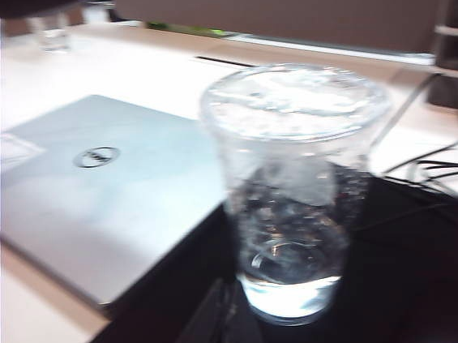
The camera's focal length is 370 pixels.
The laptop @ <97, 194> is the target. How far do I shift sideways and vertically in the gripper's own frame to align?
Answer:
Move 14.7 cm left and 12.7 cm down.
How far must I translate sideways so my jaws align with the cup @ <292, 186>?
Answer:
Approximately 2.0 cm right.
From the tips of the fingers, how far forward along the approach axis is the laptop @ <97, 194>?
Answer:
The laptop @ <97, 194> is 20.2 cm ahead.
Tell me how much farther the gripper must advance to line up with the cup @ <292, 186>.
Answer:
7.1 cm from the fingertips.
